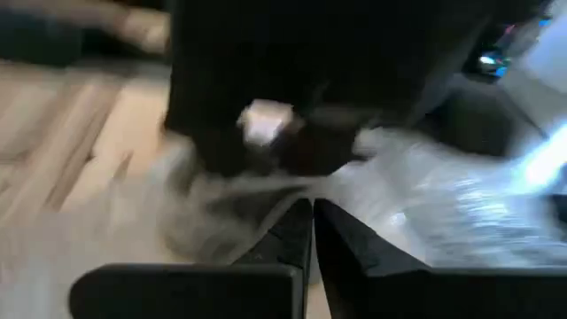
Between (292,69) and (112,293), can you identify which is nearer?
(112,293)

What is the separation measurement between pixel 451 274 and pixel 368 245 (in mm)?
34

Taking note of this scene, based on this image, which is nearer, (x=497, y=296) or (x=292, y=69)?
(x=497, y=296)

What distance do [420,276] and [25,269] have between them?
0.207 meters

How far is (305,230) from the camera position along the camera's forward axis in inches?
3.03

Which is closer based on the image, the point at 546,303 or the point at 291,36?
the point at 546,303

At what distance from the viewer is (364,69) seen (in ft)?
0.197

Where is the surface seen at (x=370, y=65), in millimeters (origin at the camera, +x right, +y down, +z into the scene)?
(18, -20, 60)

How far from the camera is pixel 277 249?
0.066 metres

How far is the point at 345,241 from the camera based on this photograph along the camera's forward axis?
70 mm

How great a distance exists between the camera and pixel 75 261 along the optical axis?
0.536 feet

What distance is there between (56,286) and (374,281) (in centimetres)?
18.1

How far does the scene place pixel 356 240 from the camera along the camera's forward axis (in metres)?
0.070

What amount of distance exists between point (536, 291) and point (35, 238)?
22.5cm

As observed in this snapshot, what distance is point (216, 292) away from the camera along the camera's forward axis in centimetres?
3.6

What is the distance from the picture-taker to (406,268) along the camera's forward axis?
2.22 inches

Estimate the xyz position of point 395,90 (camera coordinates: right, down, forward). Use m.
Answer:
(0.024, -0.016, 0.063)

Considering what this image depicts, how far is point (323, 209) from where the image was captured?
9.1 cm

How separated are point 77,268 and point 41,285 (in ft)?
0.057

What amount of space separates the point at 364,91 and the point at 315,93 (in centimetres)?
1.1

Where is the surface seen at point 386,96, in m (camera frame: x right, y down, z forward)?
(0.022, -0.015, 0.064)
